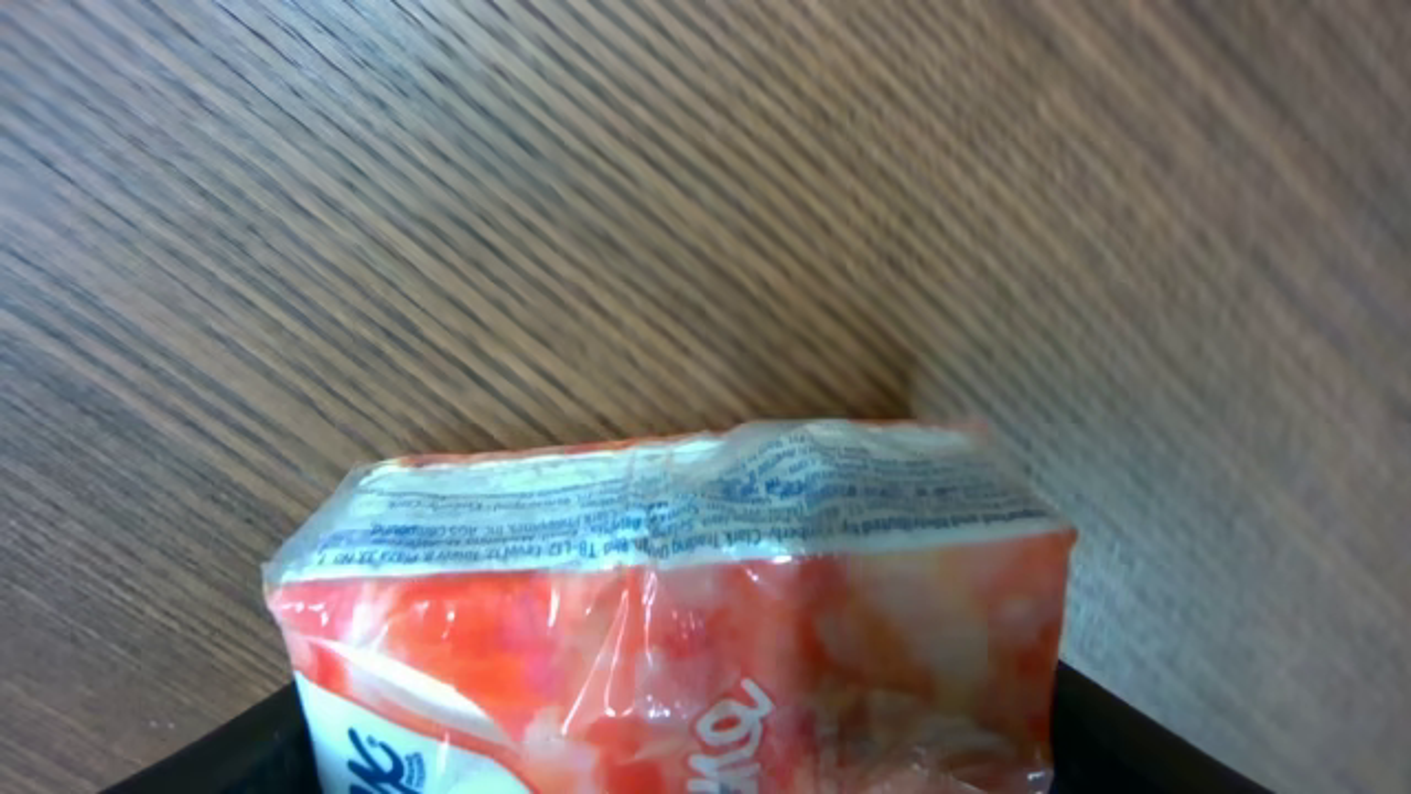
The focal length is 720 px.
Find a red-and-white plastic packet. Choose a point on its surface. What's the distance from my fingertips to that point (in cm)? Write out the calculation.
Where the fingertips would meet: pixel (697, 657), depth ≈ 9.5 cm
Red-and-white plastic packet: pixel (741, 609), depth ≈ 6.0 cm
Forward = object depth − fingertip depth = 6.0 − 9.5 = -3.5 cm
Right of the fingertips ≈ 0.4 cm
Down from the fingertips ≈ -1.7 cm
Total distance = √(forward² + right² + down²) = √((-3.5)² + 0.4² + (-1.7)²) = 3.9 cm
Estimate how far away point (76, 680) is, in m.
0.099
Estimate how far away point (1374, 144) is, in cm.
8.3
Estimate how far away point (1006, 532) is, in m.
0.062
